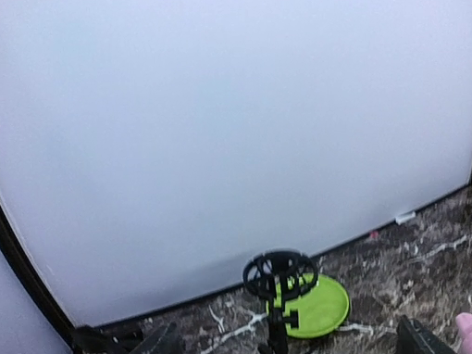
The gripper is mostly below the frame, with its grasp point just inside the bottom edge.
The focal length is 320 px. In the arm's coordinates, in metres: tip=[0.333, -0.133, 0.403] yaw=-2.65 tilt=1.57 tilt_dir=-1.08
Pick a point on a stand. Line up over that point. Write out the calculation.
Stand: pixel (286, 268)
Where the gripper would land: below the image
Error right in the image ≈ -0.014 m
Error up in the image ≈ 0.251 m
Image right, in the arm's axes = (cos(yaw), sin(yaw)) = (cos(-2.65), sin(-2.65)) = (-0.882, -0.472)
Image up, in the arm's axes = (-sin(yaw), cos(yaw)) = (0.472, -0.882)
Move = error right * image right + error up * image up = -0.014 * (-0.882, -0.472) + 0.251 * (0.472, -0.882) = (0.131, -0.215) m
Target = tip + move = (0.333, -0.133) + (0.131, -0.215) = (0.464, -0.348) m
Distance to move = sqrt(0.131^2 + (-0.215)^2) = 0.252 m
Lined up before moving (within 0.02 m)? 0.252 >= 0.02, so no
